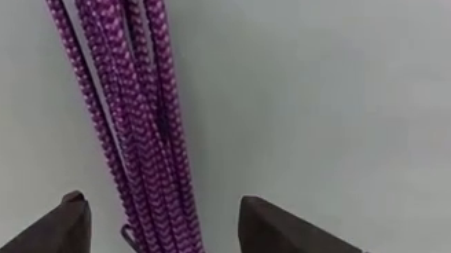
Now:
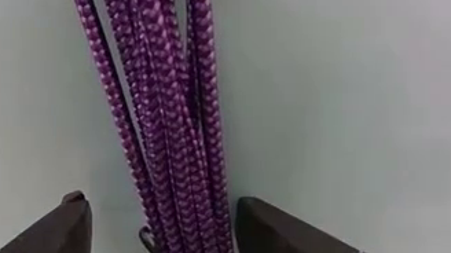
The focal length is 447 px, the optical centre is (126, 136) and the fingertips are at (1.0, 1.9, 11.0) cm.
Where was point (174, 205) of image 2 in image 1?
[148, 205]
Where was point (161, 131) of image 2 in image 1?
[133, 144]
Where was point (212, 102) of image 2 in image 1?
[175, 119]
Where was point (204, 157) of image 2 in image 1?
[171, 164]
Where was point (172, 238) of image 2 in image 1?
[149, 233]
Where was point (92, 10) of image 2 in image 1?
[75, 42]
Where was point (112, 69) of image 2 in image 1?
[93, 91]
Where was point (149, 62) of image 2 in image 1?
[120, 88]
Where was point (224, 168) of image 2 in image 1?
[190, 173]
